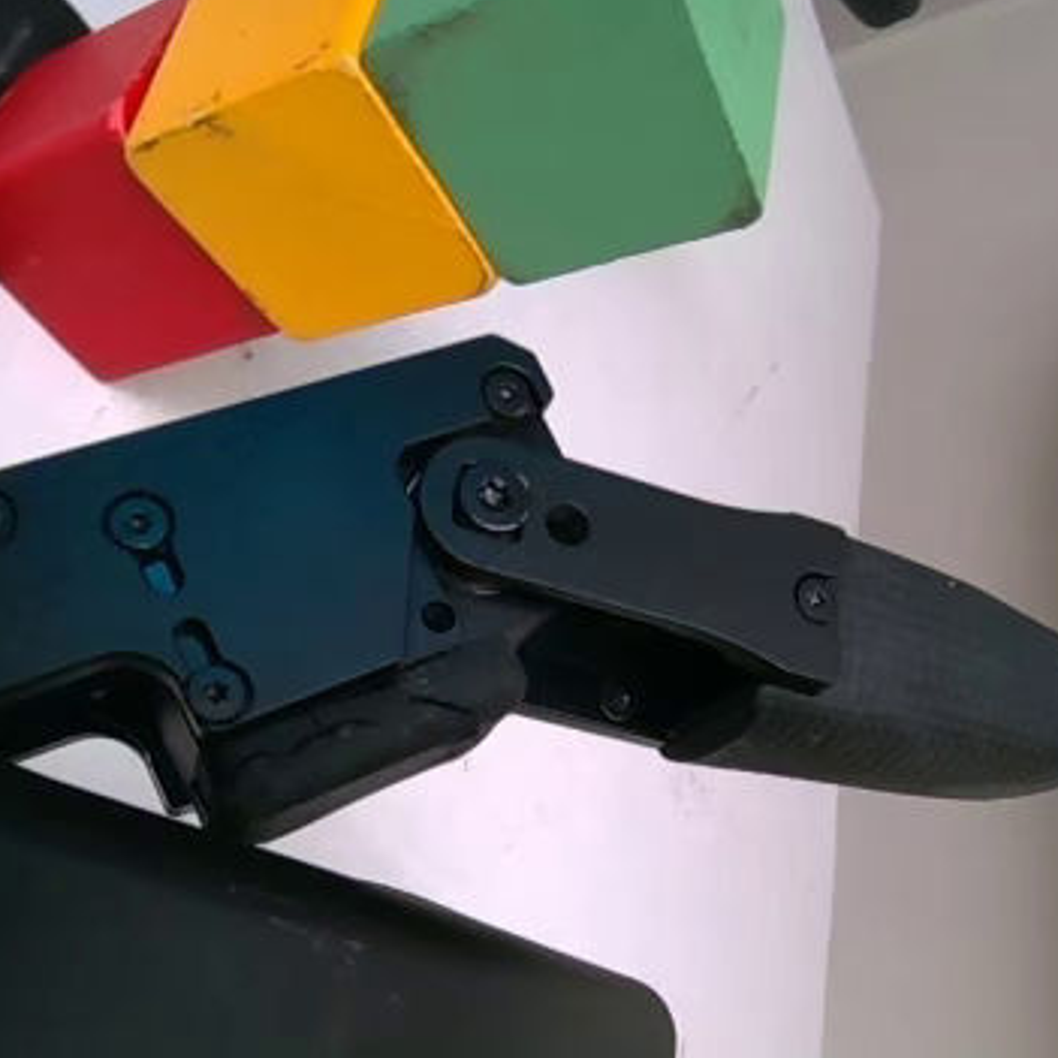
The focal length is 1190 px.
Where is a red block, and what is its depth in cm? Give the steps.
Pixel: (43, 200)
Endpoints: (48, 58), (131, 376)
Apparent span = sqrt((131 - 48)^2 + (376 - 58)^2) = 329 px
Real span: about 6.1 cm
Depth = focal length * real span / apparent span = 1190 * 6.1 / 329 = 22.1 cm
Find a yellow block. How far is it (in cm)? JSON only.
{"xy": [263, 140], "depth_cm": 18.3}
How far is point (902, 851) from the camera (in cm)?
69.1
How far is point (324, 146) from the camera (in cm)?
18.2
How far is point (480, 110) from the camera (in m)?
0.174
